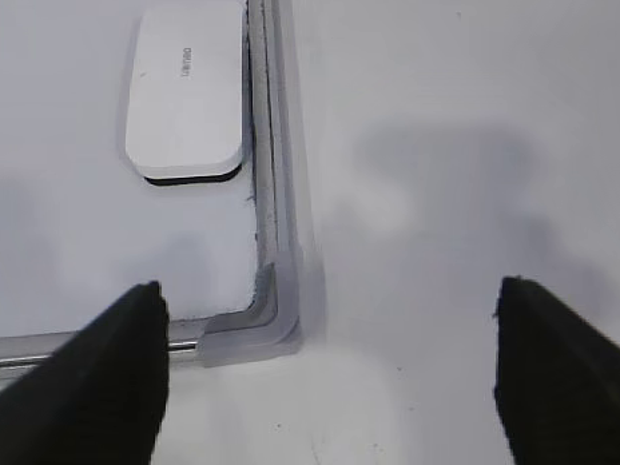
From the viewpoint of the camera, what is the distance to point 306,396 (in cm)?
31.8

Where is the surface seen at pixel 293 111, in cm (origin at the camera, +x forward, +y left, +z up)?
(40.9, 1.1, 7.6)

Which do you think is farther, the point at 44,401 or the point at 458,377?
the point at 458,377

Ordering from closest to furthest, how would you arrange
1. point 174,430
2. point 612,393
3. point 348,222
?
point 612,393
point 174,430
point 348,222

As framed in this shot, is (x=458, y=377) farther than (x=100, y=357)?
Yes

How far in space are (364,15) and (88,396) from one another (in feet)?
1.35

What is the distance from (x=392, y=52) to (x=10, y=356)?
28.9cm

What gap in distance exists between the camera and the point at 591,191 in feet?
1.23

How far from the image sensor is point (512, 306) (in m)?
0.11

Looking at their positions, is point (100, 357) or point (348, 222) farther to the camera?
point (348, 222)

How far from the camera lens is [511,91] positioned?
16.35 inches

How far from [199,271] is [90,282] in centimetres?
5.5

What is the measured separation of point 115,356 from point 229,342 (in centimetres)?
22.1

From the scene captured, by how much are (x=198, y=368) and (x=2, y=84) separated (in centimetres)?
22.9

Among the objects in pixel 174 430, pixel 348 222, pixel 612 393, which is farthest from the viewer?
pixel 348 222

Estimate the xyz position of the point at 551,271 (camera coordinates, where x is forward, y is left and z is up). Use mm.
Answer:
(348, -128, -21)

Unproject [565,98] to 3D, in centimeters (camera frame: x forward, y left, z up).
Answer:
(41.2, -16.5, 8.6)

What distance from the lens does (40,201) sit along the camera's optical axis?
37.1 centimetres

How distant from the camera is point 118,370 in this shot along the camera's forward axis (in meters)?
0.10

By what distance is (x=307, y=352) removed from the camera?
329mm

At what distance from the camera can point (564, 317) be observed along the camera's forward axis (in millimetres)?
101

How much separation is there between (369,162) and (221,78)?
9.9 cm

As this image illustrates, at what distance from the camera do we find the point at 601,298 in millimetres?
339
